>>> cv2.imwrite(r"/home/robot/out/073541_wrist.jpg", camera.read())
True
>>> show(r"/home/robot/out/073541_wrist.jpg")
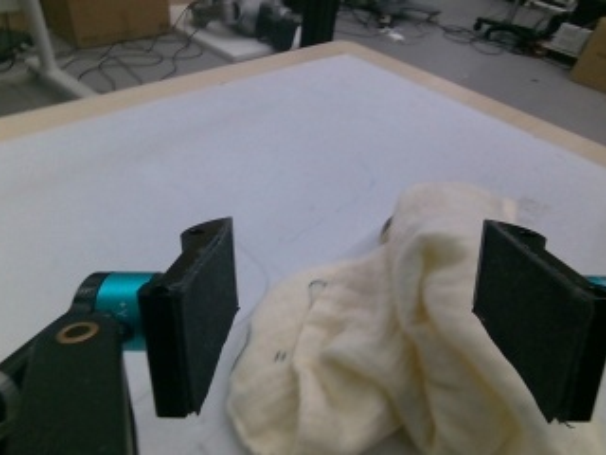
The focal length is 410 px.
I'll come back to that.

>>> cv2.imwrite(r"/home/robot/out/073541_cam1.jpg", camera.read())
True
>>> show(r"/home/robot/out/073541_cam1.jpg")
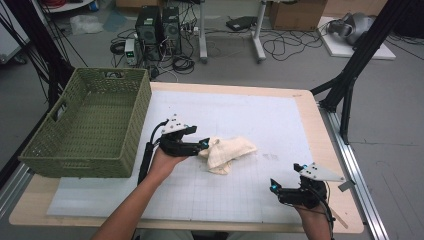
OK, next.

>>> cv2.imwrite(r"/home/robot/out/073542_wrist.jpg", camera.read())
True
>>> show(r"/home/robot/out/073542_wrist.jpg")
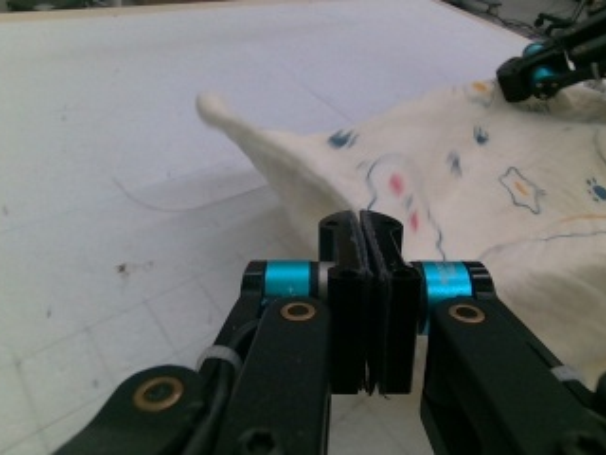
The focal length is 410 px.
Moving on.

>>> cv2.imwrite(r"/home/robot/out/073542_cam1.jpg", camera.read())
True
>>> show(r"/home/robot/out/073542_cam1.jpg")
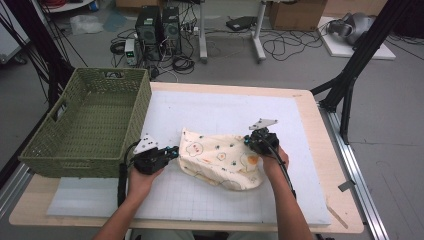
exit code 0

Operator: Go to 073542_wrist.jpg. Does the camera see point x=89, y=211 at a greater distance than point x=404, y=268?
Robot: Yep.
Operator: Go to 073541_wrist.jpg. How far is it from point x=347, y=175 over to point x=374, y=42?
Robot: The actual distance between point x=347, y=175 and point x=374, y=42 is close to 263.2 cm.
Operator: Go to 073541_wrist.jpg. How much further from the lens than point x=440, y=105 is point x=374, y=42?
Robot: Behind point x=440, y=105, at a greater camera distance, sits point x=374, y=42, by 220.1 cm.
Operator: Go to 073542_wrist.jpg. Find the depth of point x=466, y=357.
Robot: Point x=466, y=357 is at a depth of 6.0 cm.
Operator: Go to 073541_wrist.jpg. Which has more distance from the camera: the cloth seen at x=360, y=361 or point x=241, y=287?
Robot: Ranking point x=241, y=287 and the cloth seen at x=360, y=361 by depth, the farther comes out as point x=241, y=287.
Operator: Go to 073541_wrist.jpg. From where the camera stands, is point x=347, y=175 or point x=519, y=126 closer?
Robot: Checking point x=347, y=175 against point x=519, y=126, the one with less depth is point x=347, y=175.
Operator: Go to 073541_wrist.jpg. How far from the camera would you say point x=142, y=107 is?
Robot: The camera depth at point x=142, y=107 is 35.7 cm.
